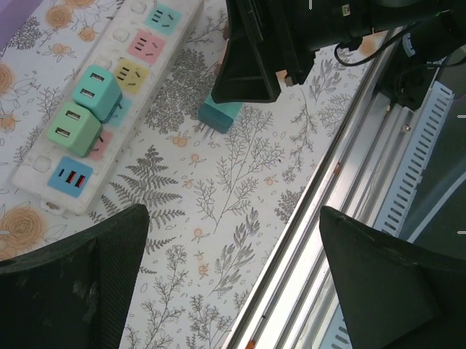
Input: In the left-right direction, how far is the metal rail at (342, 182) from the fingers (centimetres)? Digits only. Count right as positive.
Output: +14.5
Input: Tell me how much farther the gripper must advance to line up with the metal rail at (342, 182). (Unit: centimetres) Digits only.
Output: 15.4
